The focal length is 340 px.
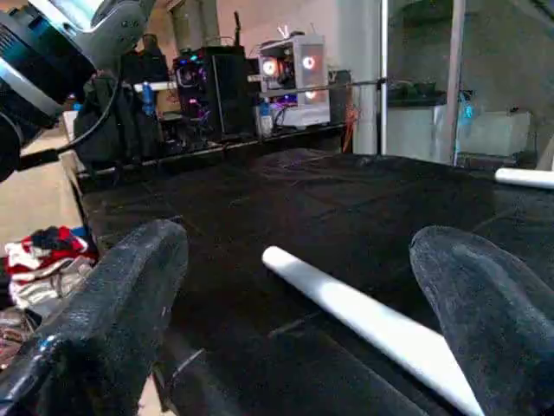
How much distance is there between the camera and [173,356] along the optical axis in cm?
28.4

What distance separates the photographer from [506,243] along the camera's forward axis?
1.356 feet

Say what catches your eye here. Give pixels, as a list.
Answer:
- low leg (363, 312)

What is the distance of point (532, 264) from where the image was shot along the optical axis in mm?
363

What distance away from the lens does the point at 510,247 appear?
0.405 m

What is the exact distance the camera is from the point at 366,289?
0.348 meters
